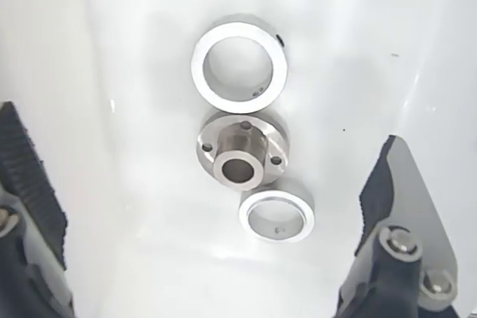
The small silver flanged hub near column 244, row 151 less wide than 0.9 in?
no
depth of the small silver flanged hub near column 244, row 151
About 7.7 in from the camera.
